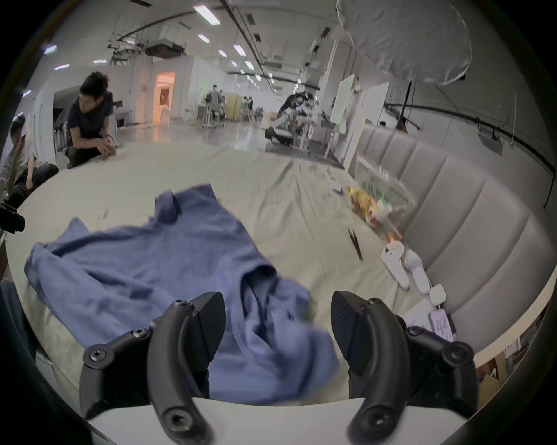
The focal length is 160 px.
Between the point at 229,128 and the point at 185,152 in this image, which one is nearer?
the point at 185,152

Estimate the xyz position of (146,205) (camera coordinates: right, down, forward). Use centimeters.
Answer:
(-34.6, -4.4, 34.0)

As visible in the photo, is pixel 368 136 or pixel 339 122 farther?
pixel 339 122

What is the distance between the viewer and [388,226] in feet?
1.408

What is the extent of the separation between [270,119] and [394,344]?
683.4cm

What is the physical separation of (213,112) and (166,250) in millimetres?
6301

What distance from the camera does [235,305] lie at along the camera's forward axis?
0.663 ft

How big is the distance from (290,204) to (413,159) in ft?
1.616

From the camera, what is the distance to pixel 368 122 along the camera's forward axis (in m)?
0.780

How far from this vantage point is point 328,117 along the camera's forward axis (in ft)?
14.384

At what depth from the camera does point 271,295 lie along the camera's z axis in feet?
0.773

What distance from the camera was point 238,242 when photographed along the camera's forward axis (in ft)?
1.017

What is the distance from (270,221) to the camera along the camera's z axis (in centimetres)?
40.6

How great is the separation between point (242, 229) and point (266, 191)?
21.5cm

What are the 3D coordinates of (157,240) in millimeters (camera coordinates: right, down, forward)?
(-243, 37, 271)

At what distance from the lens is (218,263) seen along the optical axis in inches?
10.57

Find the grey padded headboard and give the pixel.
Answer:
(452, 226)

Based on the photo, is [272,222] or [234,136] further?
[234,136]
